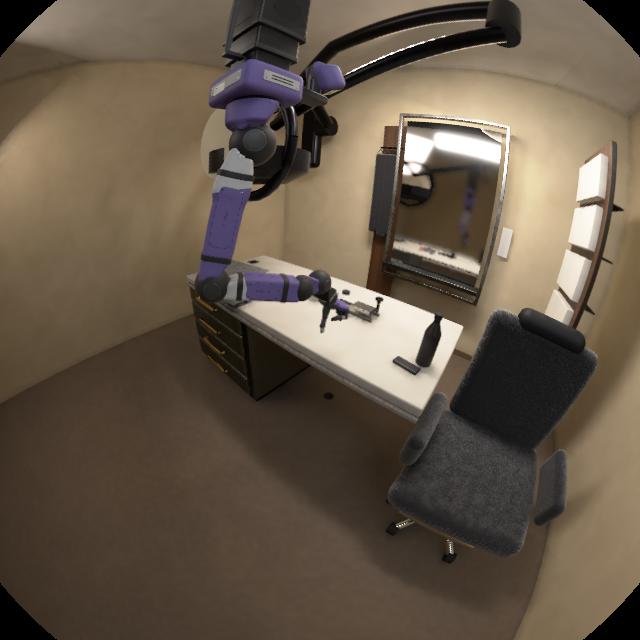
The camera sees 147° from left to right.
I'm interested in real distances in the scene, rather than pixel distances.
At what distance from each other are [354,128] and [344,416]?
2.900 meters

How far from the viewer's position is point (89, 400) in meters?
1.406

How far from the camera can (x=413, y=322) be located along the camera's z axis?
131.6 centimetres

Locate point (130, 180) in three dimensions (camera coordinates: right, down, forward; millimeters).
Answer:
(-1803, -1327, 1627)

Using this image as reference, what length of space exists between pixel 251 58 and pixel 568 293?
1.715m

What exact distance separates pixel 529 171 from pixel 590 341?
1.617 m

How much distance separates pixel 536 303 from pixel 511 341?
1.536m

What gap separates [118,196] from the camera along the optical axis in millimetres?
1603

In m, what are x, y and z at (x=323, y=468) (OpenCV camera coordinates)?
(0.021, 0.893, 1.321)

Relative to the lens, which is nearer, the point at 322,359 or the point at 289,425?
the point at 322,359

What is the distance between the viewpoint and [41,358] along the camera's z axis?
134.8 cm

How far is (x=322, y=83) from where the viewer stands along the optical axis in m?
0.480

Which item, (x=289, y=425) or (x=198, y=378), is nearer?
(x=289, y=425)

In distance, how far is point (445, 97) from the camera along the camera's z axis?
1.485 metres

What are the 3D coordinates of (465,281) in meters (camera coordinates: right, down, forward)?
(1.306, -0.346, 1.964)

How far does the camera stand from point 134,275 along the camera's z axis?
2.056 meters

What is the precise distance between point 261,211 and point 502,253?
2.855 m

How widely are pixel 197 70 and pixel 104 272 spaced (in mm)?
2351

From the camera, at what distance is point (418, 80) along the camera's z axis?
5.040 feet

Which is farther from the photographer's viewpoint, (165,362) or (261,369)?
(165,362)

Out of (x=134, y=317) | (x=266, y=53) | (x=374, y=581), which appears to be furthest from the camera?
(x=134, y=317)

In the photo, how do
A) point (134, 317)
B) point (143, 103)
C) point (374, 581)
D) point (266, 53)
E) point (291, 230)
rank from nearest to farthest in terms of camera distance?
1. point (266, 53)
2. point (374, 581)
3. point (143, 103)
4. point (134, 317)
5. point (291, 230)

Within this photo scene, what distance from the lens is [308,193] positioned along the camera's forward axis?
2.960 metres
